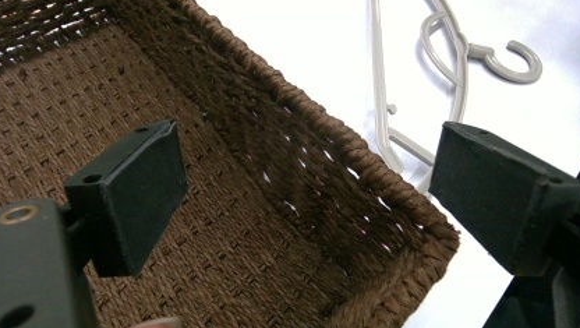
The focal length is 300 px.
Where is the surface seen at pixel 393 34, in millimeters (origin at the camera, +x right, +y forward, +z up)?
(118, 342, 148)

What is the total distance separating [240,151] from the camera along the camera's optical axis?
0.240m

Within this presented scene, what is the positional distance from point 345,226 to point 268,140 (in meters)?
0.065

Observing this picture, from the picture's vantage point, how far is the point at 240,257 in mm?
205

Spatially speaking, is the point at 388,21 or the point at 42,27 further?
the point at 388,21

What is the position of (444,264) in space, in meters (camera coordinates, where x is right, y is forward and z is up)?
(0.048, 0.093, -0.031)

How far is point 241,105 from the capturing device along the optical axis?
0.178m

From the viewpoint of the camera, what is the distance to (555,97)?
0.305 metres

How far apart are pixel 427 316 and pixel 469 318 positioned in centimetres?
2.8

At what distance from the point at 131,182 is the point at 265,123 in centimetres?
10.2

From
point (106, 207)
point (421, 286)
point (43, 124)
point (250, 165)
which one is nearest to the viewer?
point (106, 207)

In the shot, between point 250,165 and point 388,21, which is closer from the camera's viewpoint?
point 250,165

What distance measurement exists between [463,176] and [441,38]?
1.057 feet

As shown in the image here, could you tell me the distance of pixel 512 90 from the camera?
30.7 cm

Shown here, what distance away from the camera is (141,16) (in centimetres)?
24.0

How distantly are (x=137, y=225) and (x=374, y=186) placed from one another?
80 mm

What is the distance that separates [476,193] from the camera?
3.21 inches

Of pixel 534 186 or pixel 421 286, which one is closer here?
pixel 534 186

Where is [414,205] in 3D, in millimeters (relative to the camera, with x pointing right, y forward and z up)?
(43, 105, -15)

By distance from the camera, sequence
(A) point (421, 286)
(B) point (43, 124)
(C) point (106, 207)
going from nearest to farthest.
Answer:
1. (C) point (106, 207)
2. (A) point (421, 286)
3. (B) point (43, 124)

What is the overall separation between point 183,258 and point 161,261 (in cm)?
1.5

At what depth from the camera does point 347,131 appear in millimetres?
118

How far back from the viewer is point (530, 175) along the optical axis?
66 mm
